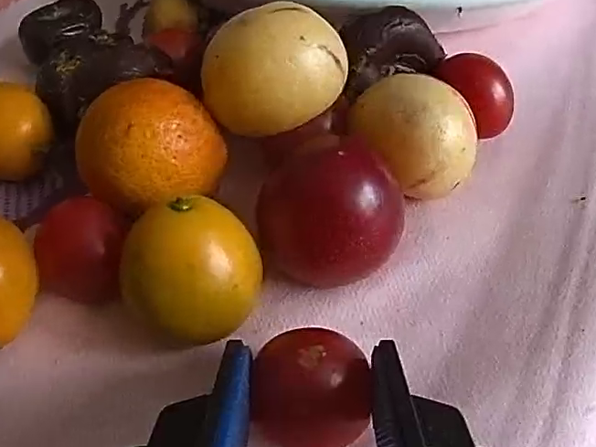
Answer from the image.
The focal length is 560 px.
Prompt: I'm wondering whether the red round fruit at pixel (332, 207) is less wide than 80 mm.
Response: Yes

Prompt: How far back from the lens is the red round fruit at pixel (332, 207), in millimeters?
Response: ~139 mm

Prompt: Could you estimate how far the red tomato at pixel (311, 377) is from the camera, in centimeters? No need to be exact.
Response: ~11 cm

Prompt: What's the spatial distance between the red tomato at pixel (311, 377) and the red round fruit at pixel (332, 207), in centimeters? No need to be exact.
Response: ~4 cm

